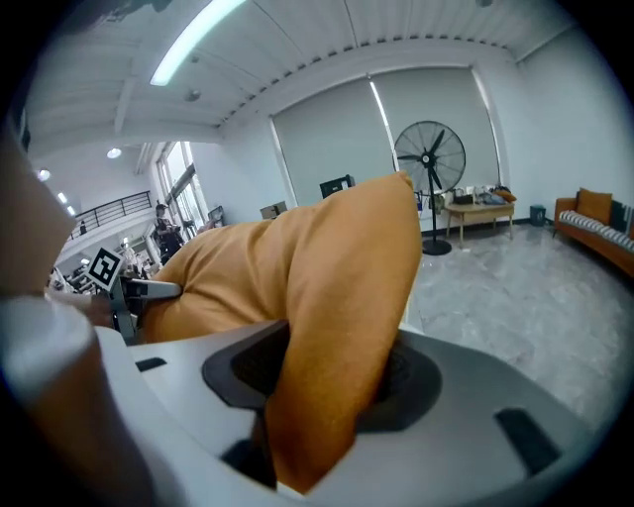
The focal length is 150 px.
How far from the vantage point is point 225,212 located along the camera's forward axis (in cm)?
301.0

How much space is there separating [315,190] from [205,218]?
141.92 inches

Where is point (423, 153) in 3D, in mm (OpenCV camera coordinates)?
(1054, -1013, 1195)

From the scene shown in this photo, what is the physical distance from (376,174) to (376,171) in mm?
45

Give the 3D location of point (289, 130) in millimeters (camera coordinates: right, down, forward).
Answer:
(-523, -2061, 2084)

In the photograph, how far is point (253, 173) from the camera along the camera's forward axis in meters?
2.457

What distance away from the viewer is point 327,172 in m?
2.243

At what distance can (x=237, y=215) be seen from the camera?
9.674ft

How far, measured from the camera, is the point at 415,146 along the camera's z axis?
1.222 meters

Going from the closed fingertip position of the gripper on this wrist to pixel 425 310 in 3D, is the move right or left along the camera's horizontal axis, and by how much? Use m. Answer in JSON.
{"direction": "right", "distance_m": 0.763}

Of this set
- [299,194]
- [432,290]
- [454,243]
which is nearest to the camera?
[432,290]

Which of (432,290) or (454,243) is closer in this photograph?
(432,290)

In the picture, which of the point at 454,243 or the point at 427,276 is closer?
the point at 427,276

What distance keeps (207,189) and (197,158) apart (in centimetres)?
85.0

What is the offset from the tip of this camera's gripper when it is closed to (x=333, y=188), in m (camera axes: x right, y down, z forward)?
(0.159, -0.829, 1.626)

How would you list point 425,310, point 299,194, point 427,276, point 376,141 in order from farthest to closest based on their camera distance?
point 299,194 > point 376,141 > point 427,276 > point 425,310

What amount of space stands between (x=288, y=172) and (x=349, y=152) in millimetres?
1087

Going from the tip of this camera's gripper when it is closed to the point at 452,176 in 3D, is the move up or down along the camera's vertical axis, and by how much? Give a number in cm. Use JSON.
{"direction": "up", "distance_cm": 79.7}

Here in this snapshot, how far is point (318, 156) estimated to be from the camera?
7.119 feet

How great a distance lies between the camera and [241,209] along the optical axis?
2.847 metres

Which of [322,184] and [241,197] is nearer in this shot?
[322,184]

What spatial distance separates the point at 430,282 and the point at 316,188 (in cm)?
212.6

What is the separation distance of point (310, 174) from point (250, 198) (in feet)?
4.228

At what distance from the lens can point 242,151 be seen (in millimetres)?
2312

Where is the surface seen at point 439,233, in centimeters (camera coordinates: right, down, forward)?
(174.5, -28.3, 186.1)

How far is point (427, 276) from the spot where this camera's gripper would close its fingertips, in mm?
1522

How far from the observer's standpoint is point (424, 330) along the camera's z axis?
78.2cm
